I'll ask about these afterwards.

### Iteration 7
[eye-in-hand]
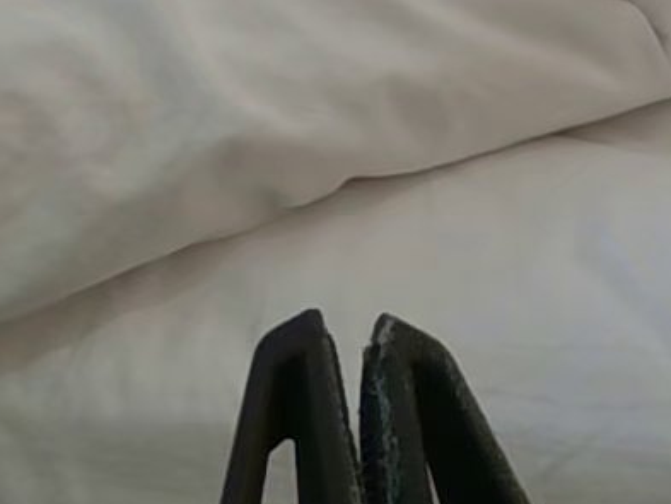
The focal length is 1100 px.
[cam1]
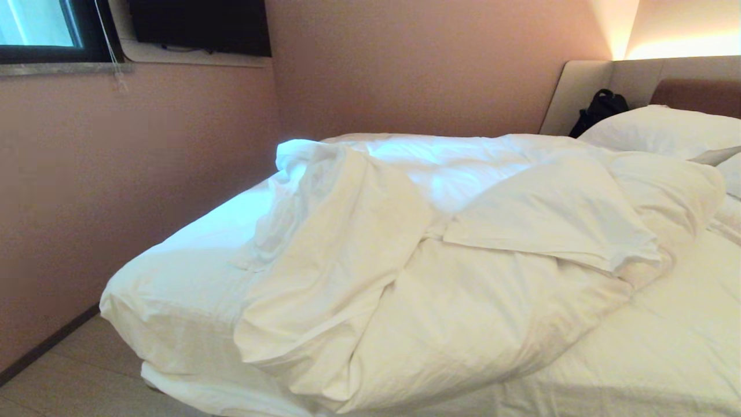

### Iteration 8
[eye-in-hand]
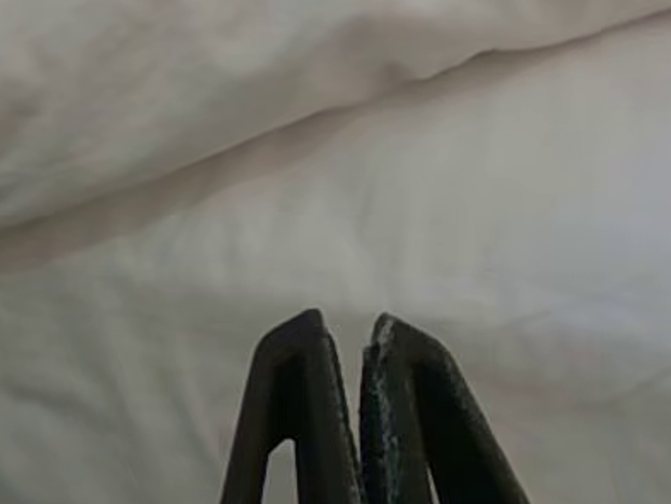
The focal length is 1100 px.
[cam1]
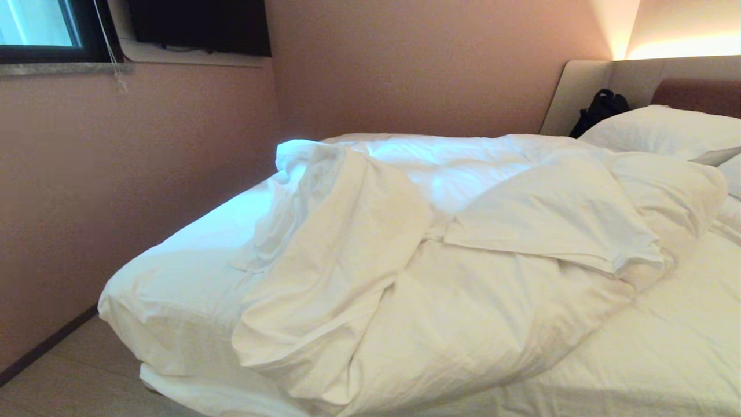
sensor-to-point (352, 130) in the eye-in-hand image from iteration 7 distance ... 374 mm
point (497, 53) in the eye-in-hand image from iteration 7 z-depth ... 408 mm
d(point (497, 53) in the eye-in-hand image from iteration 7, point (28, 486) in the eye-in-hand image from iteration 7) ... 222 mm
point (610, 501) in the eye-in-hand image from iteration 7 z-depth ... 331 mm
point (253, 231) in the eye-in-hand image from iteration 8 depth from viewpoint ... 364 mm
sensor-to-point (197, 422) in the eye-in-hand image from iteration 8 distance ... 383 mm
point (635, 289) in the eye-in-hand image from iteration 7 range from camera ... 364 mm
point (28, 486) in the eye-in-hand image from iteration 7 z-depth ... 358 mm
